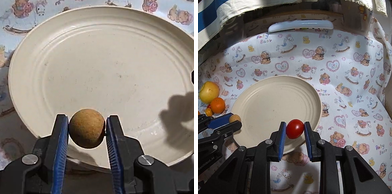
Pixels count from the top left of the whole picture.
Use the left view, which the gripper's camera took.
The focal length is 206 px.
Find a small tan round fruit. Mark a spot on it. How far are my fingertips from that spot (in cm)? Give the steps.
Where the fingertips would meet: pixel (84, 121), depth ≈ 13.1 cm
Small tan round fruit: pixel (86, 128), depth ≈ 10.8 cm
Ahead = object depth − fingertip depth = 10.8 − 13.1 = -2.3 cm
Right of the fingertips ≈ 0.1 cm
Down from the fingertips ≈ -0.2 cm
Straight-line distance = √(ahead² + right² + down²) = √((-2.3)² + 0.1² + (-0.2)²) = 2.3 cm
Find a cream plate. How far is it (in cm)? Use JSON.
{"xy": [112, 45], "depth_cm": 22.2}
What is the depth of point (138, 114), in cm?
16.7
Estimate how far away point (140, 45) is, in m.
0.224
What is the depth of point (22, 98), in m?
0.156
